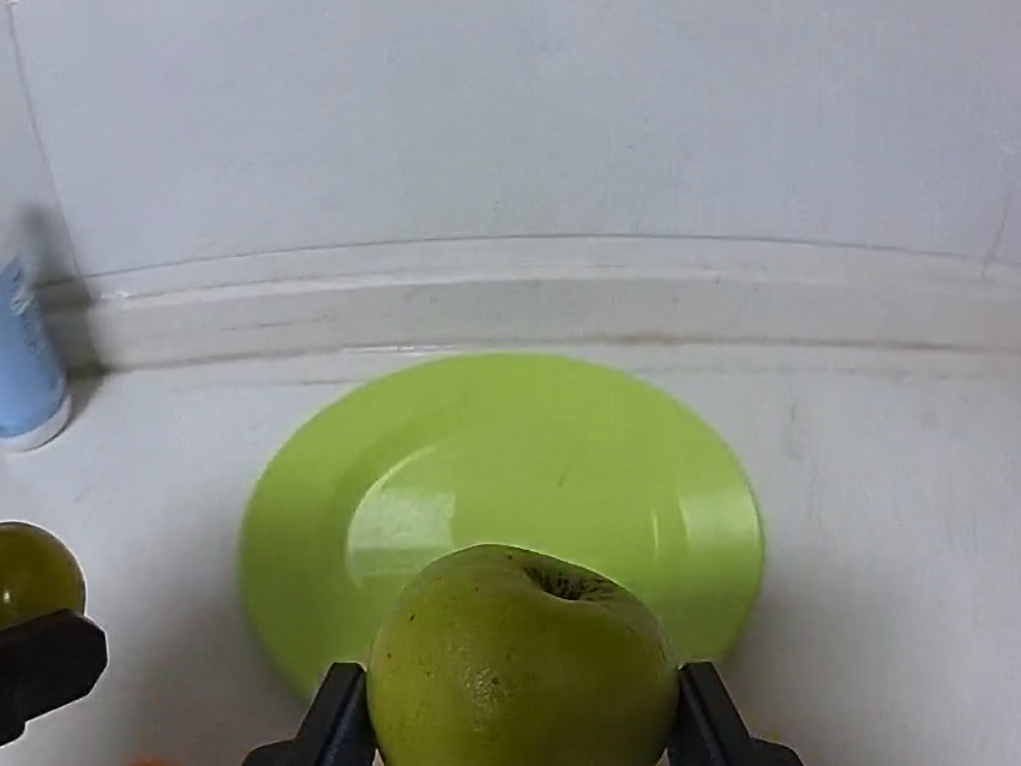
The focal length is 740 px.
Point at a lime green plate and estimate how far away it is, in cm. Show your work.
Location: (566, 459)
Edges: (240, 539), (752, 492)
Span in pixels = √((752 − 240)² + (539 − 492)²) = 514 px
True span ≈ 22.3 cm
Depth = focal length × true span / span in pixels = 740 × 22.3 / 514 = 32.1 cm
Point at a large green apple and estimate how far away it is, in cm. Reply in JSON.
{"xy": [520, 681], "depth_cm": 9.7}
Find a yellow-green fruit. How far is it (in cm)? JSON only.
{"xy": [19, 573], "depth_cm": 11.7}
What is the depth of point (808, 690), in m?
0.267
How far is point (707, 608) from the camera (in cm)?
27.7
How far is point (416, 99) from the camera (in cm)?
34.1
